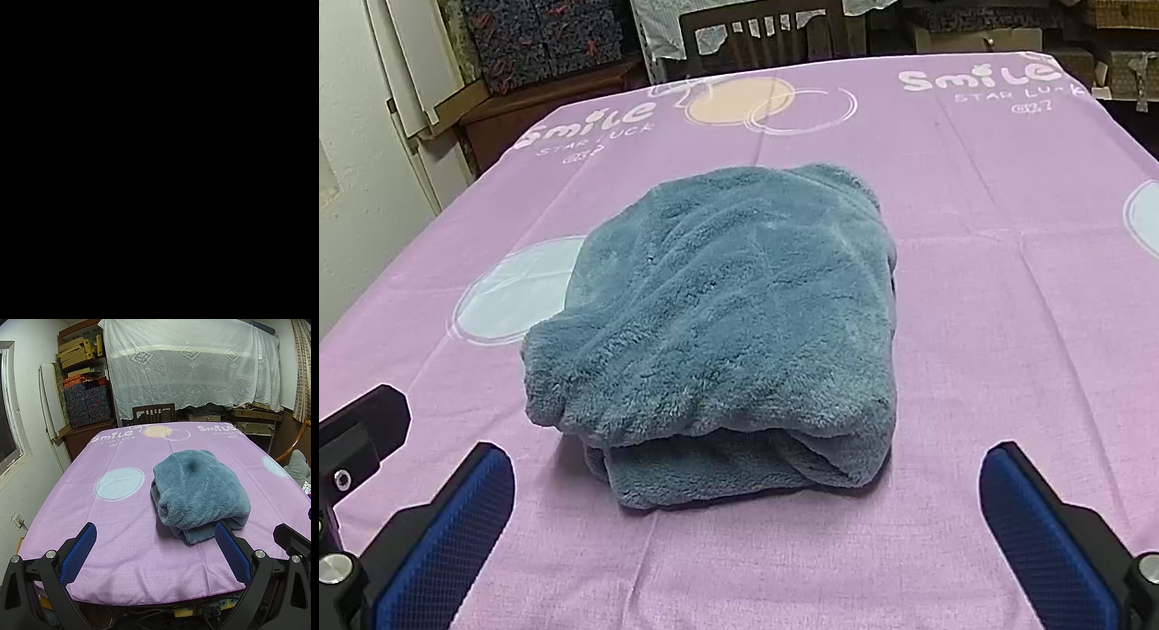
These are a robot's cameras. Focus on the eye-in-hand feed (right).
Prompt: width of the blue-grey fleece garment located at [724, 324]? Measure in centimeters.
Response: 18.8 centimeters

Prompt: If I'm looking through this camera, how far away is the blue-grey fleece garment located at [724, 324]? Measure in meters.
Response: 0.267 meters

